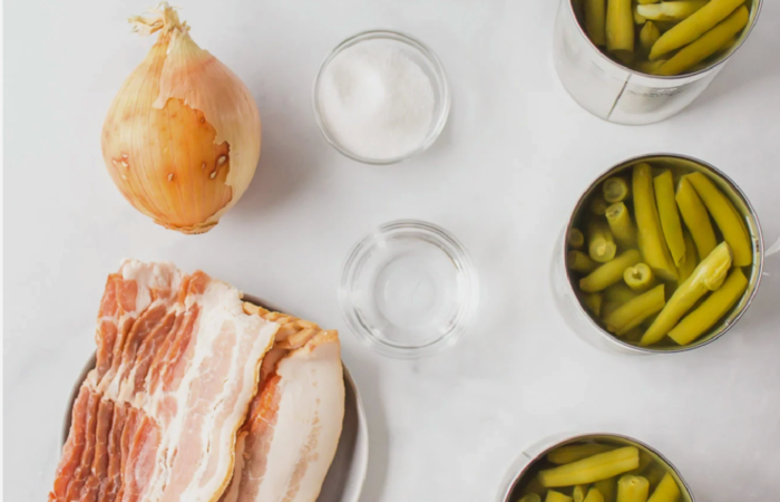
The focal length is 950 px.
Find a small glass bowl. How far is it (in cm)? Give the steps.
Position in the image: (408, 289)
Opposite edges: (340, 301), (476, 278)
Apparent size = sqrt((476 - 340)^2 + (301 - 278)^2) = 138 px
Physical size ≈ 6.1 cm
Depth = focal length * physical size / apparent size = 950 * 6.1 / 138 = 42.0 cm
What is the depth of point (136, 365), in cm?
37.9
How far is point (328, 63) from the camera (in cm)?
40.4
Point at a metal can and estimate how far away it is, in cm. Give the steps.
Position in the image: (568, 280)
Opposite edges: (564, 318), (749, 202)
Apparent size = sqrt((749 - 564)^2 + (318 - 202)^2) = 218 px
Physical size ≈ 8.2 cm
Depth = focal length * physical size / apparent size = 950 * 8.2 / 218 = 35.7 cm
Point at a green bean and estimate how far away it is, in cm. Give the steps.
Position in the image: (651, 224)
Opposite edges: (636, 164), (664, 279)
Apparent size = sqrt((664 - 636)^2 + (279 - 164)^2) = 118 px
Physical size ≈ 4.4 cm
Depth = focal length * physical size / apparent size = 950 * 4.4 / 118 = 35.4 cm
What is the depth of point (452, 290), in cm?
41.9
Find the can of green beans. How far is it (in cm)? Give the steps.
Position in the image: (699, 305)
Opposite edges: (561, 314), (754, 211)
Apparent size = sqrt((754 - 561)^2 + (314 - 211)^2) = 219 px
Physical size ≈ 8.2 cm
Depth = focal length * physical size / apparent size = 950 * 8.2 / 219 = 35.6 cm
